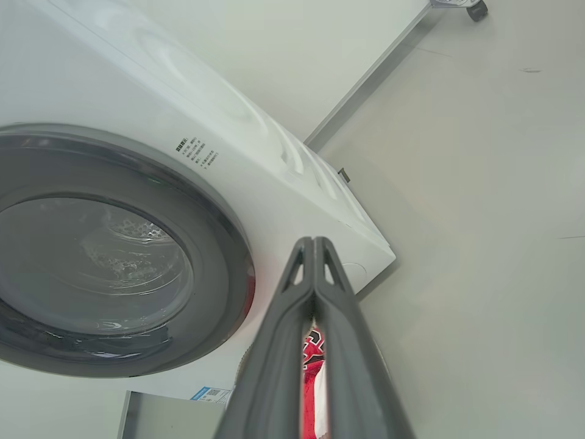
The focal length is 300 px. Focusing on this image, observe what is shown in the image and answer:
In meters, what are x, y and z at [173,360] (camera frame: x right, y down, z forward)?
(-0.232, 0.274, 0.566)

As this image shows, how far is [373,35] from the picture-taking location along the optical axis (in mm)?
962

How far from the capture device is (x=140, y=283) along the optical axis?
0.54 metres

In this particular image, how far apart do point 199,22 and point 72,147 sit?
70.7 cm

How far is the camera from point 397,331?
1.790 ft

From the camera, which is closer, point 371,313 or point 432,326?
point 432,326

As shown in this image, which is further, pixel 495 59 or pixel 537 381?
pixel 495 59

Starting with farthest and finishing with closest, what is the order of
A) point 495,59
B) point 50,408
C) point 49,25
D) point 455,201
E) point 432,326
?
point 50,408, point 495,59, point 455,201, point 432,326, point 49,25

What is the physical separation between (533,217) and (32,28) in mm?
700

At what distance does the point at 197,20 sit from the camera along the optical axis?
86.9 centimetres

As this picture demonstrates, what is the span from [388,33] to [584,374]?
3.309 feet

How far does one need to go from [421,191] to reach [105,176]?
0.61 meters

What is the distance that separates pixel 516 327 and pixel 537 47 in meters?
0.61

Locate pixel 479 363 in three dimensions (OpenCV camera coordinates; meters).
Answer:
(0.277, 0.213, 0.412)

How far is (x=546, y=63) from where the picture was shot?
58.9 cm

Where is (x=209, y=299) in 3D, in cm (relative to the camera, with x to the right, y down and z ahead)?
(-14.6, 14.0, 52.1)

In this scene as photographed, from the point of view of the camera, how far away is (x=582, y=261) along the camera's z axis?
37.8cm

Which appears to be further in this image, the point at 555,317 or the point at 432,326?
the point at 432,326

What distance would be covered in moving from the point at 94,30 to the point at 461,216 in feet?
2.05

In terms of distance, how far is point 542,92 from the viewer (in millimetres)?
564

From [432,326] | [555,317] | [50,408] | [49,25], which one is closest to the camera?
[49,25]

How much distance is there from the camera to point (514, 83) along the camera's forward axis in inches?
24.70

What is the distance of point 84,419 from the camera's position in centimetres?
101.8
